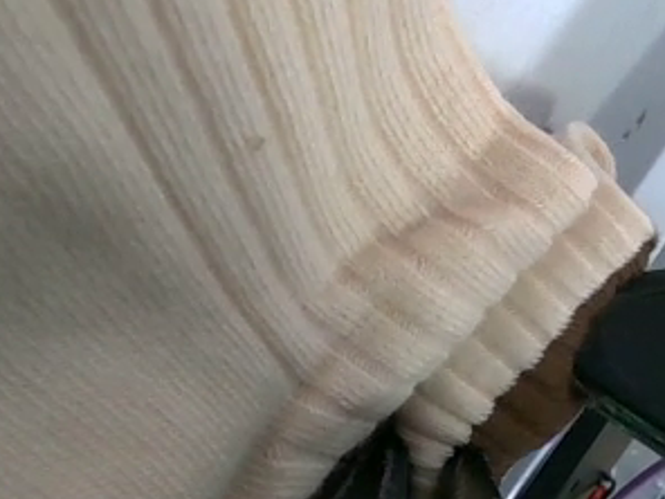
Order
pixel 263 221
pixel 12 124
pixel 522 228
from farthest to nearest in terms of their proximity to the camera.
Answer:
pixel 522 228 → pixel 263 221 → pixel 12 124

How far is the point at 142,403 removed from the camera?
9.9 cm

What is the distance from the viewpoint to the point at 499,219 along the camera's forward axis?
120 mm

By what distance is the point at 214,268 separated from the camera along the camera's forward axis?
0.096 meters

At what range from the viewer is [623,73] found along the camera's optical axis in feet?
0.516

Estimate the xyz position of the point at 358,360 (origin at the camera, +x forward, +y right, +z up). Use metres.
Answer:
(0.116, 0.003, -0.015)

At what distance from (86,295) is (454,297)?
50mm

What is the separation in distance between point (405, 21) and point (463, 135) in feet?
0.072

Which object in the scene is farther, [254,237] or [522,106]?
[522,106]

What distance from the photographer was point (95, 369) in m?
0.093

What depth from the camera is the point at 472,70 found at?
111 millimetres

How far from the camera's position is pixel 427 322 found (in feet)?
0.381

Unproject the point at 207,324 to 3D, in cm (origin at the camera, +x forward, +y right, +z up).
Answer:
(10.0, -1.3, -0.8)

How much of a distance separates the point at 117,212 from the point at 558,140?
7.2cm

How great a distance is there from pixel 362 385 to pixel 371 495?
0.049 ft

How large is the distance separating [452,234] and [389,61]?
0.088 ft

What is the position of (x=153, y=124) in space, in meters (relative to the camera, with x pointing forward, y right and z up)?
(0.081, -0.015, 0.011)

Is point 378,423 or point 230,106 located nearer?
point 230,106

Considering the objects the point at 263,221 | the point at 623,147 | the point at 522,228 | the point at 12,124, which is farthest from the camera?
the point at 623,147

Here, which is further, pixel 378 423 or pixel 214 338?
pixel 378 423

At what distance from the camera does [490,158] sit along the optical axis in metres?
0.120

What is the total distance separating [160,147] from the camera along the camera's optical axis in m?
0.082
